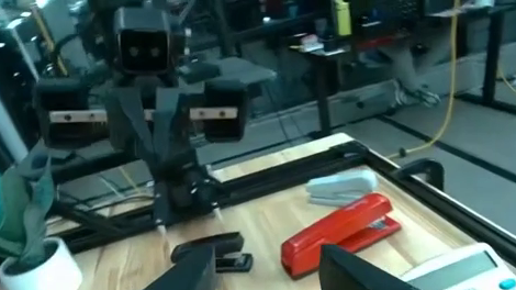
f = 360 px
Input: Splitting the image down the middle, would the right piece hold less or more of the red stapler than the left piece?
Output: More.
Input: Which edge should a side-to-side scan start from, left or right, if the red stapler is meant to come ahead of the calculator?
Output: Left.
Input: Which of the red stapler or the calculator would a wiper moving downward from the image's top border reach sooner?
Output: The red stapler.
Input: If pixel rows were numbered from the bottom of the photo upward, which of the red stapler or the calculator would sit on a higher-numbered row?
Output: The red stapler.
